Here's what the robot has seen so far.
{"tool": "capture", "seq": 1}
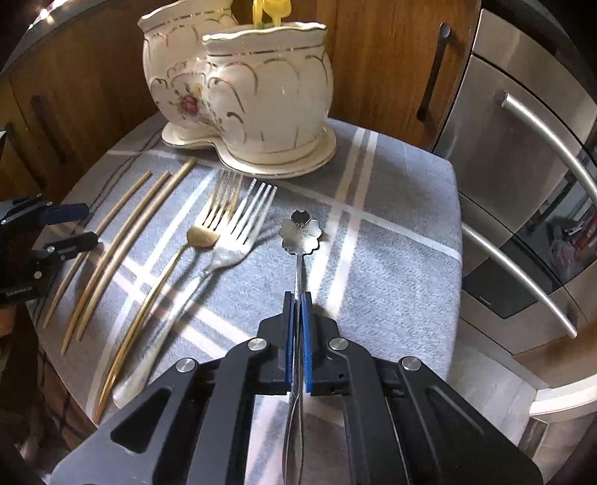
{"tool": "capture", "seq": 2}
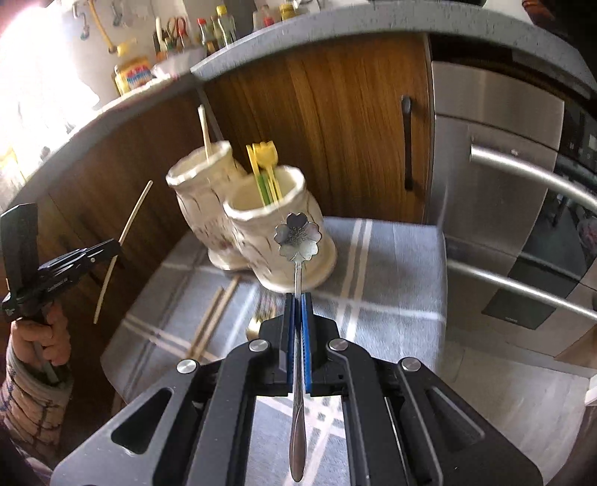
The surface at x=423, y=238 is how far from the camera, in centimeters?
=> Approximately 26.4 centimetres.
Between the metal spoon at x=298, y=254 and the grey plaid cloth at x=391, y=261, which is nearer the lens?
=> The metal spoon is closest.
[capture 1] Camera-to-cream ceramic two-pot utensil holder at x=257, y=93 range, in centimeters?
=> Around 10.6 centimetres.
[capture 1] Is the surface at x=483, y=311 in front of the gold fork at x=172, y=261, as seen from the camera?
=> No
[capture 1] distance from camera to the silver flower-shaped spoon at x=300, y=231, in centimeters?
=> Maybe 15.3 centimetres.
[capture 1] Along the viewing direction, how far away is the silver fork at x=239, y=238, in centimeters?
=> 15.1 centimetres, roughly.
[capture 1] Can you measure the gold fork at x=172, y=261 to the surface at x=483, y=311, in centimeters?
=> Estimated: 63.6 centimetres.
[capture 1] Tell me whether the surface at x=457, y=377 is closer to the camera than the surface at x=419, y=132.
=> No
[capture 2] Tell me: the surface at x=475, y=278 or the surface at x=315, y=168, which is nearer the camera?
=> The nearer one is the surface at x=475, y=278.
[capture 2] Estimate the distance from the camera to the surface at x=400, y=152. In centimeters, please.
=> Looks like 30.3 centimetres.
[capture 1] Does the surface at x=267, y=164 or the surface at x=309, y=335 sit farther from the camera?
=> The farther one is the surface at x=267, y=164.
